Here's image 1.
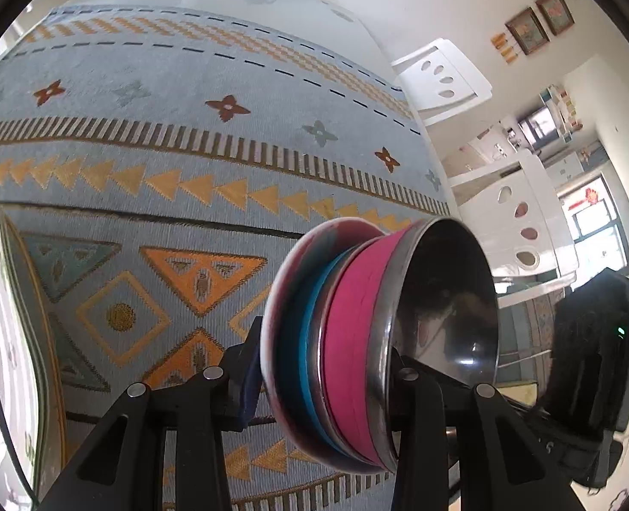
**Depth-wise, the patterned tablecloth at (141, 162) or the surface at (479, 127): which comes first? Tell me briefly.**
I'd say the patterned tablecloth at (141, 162).

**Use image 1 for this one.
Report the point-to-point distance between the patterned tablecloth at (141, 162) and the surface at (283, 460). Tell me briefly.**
22.8 cm or so.

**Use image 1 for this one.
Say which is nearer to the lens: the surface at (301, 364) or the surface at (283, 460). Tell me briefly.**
The surface at (301, 364) is closest.

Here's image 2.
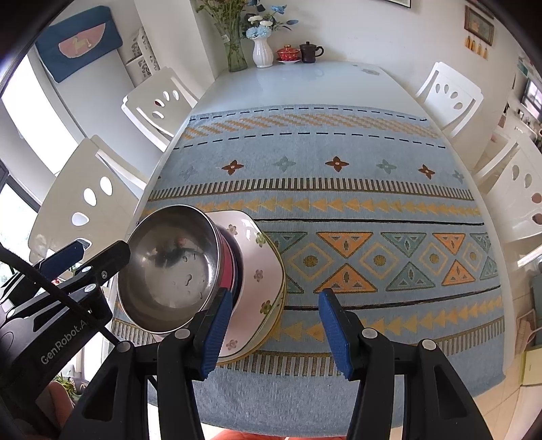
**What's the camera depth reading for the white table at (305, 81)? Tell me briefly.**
Maybe 56.7 cm.

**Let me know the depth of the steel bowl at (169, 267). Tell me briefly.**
Roughly 18.6 cm from the viewpoint.

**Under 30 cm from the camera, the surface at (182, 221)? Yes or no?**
Yes

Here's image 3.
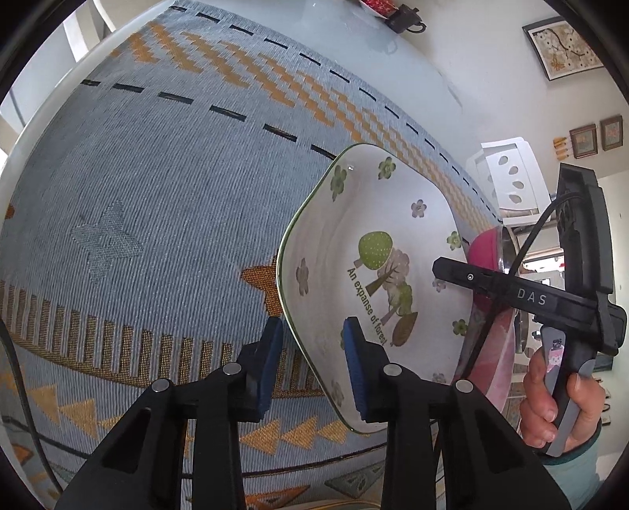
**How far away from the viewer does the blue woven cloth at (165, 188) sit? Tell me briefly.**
I'd estimate 10.7 cm.

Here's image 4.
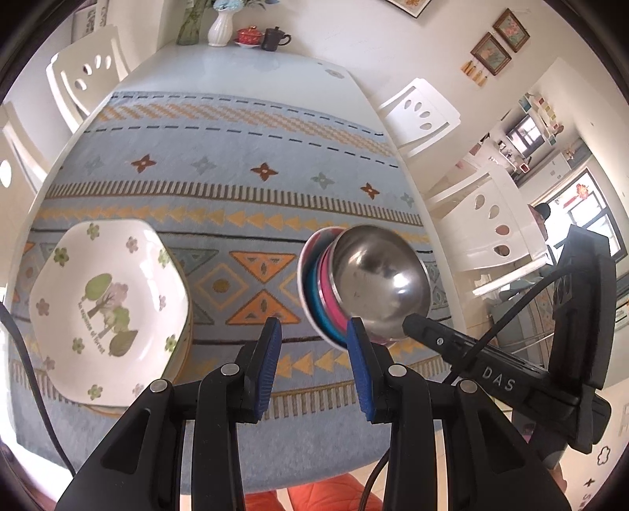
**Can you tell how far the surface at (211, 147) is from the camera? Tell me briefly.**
Its depth is about 34.0 cm.

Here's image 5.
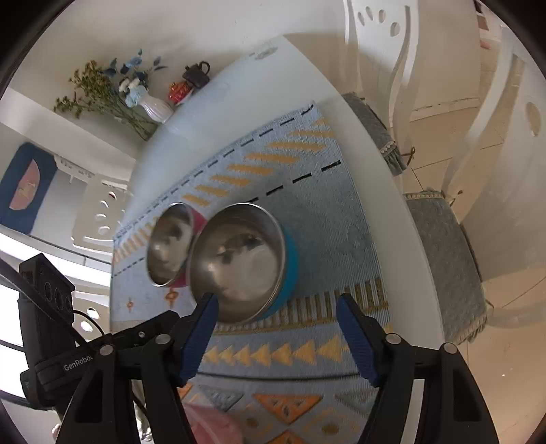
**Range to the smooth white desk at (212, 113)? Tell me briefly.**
Around 45.8 cm.

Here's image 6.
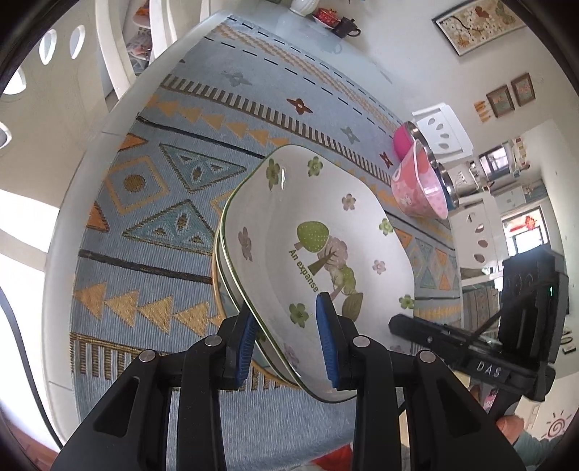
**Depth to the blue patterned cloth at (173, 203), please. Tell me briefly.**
Its depth is about 15.6 cm.

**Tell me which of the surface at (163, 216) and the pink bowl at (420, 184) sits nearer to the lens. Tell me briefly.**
The surface at (163, 216), by the look of it.

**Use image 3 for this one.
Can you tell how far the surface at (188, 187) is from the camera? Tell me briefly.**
Close to 11.4 cm.

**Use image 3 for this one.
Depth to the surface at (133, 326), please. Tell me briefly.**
Somewhere near 8.9 cm.

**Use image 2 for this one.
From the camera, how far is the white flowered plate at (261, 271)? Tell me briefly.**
About 24.1 cm.

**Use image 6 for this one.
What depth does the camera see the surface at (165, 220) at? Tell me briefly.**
Its depth is about 15.0 cm.

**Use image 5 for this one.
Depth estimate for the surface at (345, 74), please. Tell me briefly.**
56.9 cm or so.

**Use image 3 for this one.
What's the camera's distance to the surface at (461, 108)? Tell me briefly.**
Maybe 53.2 cm.

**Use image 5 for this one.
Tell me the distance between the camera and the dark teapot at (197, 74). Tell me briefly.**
I'd say 55.9 cm.

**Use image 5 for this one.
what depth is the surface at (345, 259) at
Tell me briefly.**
It's roughly 19.9 cm from the lens.

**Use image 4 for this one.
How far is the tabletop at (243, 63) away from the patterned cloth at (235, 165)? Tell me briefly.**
Straight line: 52.4 cm.

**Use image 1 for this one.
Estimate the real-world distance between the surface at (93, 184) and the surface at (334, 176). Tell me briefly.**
20.6 cm or so.

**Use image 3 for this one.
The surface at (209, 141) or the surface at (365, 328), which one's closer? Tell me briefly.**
The nearer one is the surface at (209, 141).

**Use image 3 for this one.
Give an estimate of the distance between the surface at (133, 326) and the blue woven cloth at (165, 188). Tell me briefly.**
That's roughly 7.3 cm.

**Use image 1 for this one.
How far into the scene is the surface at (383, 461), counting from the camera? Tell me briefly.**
Somewhere near 6.8 cm.

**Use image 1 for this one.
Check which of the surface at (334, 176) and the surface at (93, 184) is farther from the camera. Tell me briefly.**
The surface at (334, 176) is farther.

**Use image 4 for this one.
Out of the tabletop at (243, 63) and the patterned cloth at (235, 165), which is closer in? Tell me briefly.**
The patterned cloth sits closer.

